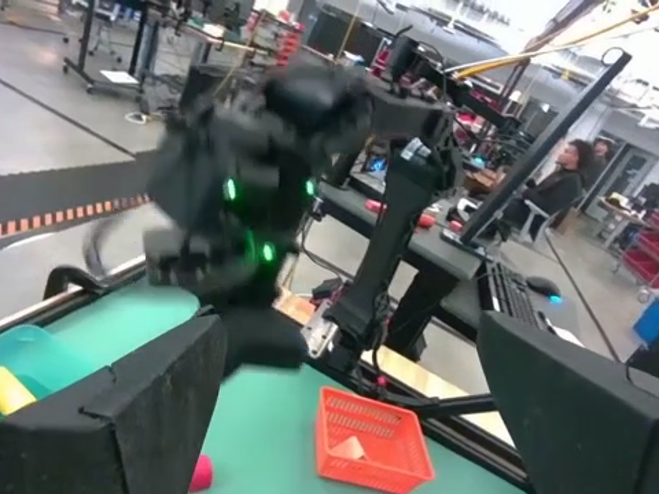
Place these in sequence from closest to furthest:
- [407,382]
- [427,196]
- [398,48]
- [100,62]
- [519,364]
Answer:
[519,364], [427,196], [407,382], [398,48], [100,62]

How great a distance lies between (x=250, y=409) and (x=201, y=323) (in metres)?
0.560

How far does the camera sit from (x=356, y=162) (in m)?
1.173

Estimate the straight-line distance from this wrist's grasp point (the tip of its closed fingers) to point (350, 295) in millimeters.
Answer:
596

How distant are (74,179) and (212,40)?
2.459 m

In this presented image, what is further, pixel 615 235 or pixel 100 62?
pixel 615 235

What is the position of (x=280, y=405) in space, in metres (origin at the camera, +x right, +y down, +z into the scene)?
(-0.071, 0.229, 0.637)

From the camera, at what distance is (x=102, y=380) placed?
0.067 m

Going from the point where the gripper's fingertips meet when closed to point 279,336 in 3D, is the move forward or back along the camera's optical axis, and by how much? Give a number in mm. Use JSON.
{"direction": "forward", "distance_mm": 199}

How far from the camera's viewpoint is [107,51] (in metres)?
4.588

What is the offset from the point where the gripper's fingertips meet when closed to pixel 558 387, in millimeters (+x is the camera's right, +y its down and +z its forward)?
(33, 4, -32)

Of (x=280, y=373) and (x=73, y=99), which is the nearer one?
(x=280, y=373)

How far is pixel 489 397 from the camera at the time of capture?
0.677m

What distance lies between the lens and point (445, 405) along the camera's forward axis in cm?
70.3

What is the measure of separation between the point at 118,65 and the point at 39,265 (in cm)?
329.3

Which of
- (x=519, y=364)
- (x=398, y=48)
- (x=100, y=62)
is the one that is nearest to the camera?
(x=519, y=364)

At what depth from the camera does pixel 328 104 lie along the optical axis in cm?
30.7

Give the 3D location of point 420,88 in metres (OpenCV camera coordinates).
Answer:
(0.225, -0.393, 1.112)

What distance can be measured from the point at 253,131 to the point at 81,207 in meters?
2.508

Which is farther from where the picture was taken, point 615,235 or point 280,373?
point 615,235

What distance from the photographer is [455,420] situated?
0.750 m

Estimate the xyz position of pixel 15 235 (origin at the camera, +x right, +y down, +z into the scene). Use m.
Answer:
(-1.453, -0.054, 1.988)

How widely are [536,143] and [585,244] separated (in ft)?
17.178

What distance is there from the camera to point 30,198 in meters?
2.283

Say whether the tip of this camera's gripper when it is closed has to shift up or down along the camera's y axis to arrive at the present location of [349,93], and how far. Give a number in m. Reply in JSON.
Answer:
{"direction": "up", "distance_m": 0.127}

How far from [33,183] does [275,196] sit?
8.741 feet

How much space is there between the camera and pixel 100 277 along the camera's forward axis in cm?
68.9
